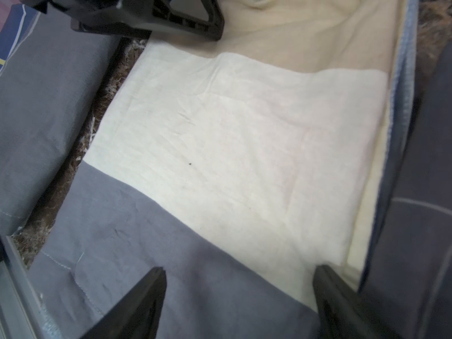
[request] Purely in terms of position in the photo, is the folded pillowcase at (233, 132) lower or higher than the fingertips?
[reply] Higher
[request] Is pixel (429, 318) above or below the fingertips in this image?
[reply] Below
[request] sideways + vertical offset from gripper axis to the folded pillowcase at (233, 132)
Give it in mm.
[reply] Left by 4mm, up by 52mm
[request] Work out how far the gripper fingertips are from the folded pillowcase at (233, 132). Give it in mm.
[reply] Approximately 82mm
